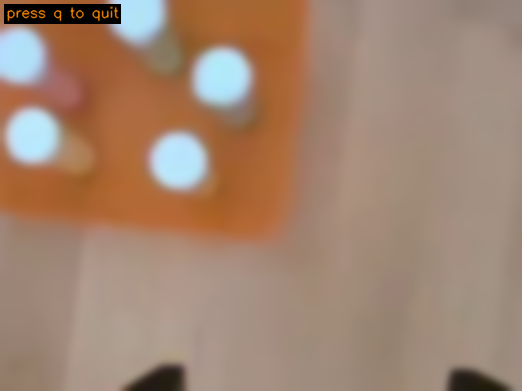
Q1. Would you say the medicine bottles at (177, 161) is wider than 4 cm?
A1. No

